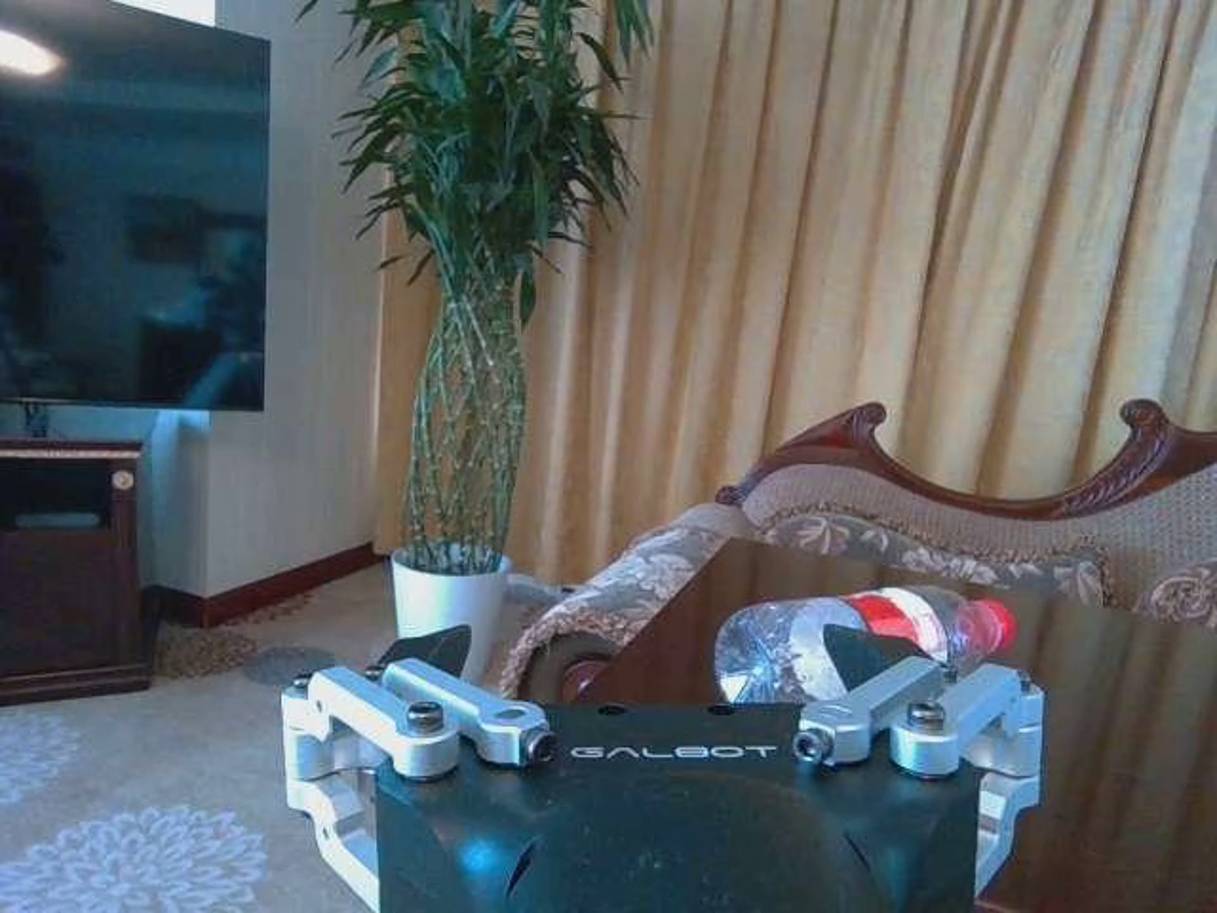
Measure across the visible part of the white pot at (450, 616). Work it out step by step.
Physical size: about 27.6 cm
Edge pixels: (396, 613), (499, 619)
Size in the image = sqrt((499 - 396)^2 + (619 - 613)^2) = 103 px
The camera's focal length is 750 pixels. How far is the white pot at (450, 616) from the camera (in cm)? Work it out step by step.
Depth = focal length * physical size / size in the image = 750 * 27.6 / 103 = 201.0 cm
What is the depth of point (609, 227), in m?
2.470
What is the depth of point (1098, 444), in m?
2.068
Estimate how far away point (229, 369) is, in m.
1.950
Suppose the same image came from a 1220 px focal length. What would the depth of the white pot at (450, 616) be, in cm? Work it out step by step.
Depth = focal length * physical size / size in the image = 1220 * 27.6 / 103 = 326.9 cm
